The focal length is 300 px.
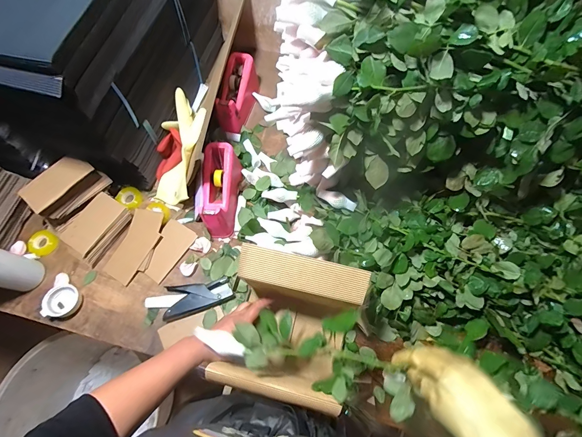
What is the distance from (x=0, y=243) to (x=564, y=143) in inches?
45.03

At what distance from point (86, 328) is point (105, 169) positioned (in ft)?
1.15

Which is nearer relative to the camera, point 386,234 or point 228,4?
point 386,234

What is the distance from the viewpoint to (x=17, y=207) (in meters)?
0.69

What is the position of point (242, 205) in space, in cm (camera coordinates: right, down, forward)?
(-11.7, -3.3, 72.3)

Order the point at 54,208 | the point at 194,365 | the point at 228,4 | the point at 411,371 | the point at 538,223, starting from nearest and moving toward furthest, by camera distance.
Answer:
1. the point at 411,371
2. the point at 194,365
3. the point at 538,223
4. the point at 54,208
5. the point at 228,4

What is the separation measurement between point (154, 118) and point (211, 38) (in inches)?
13.05

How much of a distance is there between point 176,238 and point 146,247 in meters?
0.07

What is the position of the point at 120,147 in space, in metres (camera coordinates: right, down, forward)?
(-0.363, -0.151, 0.633)

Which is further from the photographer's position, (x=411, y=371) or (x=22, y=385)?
(x=22, y=385)

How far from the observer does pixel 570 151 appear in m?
0.48

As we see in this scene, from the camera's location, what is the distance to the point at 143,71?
2.068ft

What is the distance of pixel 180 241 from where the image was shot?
0.71m

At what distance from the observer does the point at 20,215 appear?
704 mm

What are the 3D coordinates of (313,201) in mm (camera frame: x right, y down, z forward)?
(46, -36, 620)

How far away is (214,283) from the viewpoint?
0.66 meters

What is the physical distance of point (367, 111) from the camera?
17.73 inches

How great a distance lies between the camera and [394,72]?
44.5cm

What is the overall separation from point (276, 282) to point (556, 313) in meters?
0.50

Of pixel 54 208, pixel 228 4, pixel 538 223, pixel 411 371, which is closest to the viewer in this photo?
pixel 411 371

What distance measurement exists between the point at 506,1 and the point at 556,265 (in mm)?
479

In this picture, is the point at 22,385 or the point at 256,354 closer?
the point at 256,354

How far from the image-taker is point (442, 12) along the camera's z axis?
411 millimetres
